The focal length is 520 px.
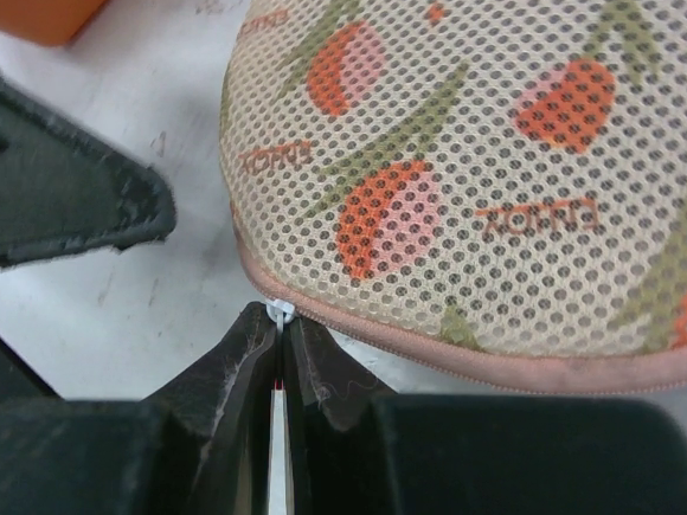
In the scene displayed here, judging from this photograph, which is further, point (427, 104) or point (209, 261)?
point (209, 261)

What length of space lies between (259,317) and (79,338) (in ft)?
0.622

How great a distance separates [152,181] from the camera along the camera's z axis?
0.104 metres

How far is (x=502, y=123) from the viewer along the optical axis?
0.385 feet

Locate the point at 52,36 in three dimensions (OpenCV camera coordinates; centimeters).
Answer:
(-17.6, -13.5, 29.1)

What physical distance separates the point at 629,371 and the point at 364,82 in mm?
87

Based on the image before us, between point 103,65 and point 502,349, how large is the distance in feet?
0.957

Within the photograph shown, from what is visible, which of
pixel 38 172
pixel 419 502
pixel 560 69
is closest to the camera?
pixel 419 502

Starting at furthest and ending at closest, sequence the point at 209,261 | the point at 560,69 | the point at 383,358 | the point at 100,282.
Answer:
the point at 100,282
the point at 209,261
the point at 383,358
the point at 560,69

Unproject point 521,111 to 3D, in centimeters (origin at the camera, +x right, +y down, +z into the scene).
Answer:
(3.8, -3.2, 11.5)

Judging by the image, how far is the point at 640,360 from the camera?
10.6 cm

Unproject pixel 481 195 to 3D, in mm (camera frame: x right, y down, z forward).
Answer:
(29, -13, 113)

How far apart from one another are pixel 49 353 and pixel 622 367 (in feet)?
0.917

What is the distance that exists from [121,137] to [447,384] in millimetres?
217

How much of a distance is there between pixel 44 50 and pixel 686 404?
39.0 centimetres

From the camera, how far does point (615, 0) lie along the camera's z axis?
117mm

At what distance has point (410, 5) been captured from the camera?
0.135 meters

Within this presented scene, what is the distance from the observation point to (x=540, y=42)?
0.119m

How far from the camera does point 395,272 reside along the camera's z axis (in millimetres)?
115

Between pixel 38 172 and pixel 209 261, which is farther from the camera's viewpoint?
pixel 209 261

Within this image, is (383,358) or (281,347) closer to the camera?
(281,347)

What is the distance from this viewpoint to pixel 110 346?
0.256 meters

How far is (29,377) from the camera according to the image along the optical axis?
27.9 cm
